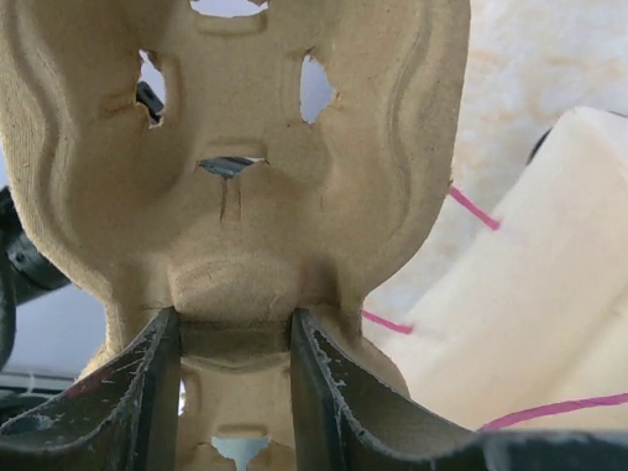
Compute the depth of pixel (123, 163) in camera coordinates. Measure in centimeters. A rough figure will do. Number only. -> 14
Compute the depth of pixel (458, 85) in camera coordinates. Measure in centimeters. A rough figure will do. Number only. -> 12
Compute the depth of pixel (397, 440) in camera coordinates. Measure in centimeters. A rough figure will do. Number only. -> 7
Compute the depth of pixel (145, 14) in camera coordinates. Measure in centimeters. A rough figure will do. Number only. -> 14
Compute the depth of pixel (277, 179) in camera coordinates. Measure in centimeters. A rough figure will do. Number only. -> 16
